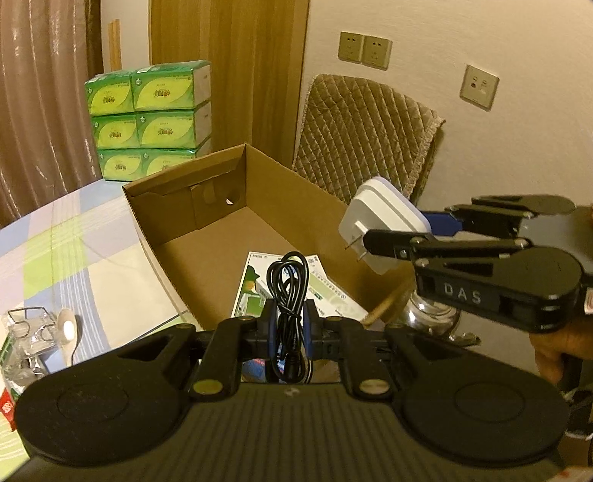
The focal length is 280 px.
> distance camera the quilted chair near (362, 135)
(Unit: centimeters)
69.7 centimeters
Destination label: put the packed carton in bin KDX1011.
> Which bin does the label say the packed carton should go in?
Bin KDX1011
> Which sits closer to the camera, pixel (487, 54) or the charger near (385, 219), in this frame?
the charger near (385, 219)
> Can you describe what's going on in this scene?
Two black grippers are working around an open cardboard box, one with a bundled black cable and the other holding a white plug-in adapter. Green and yellow packages are stacked on the table behind the box. A quilted chair stands against a pale wall with outlets on it.
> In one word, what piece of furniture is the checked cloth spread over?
Table
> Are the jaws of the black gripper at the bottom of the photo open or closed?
They look closed around a bundled black cable.
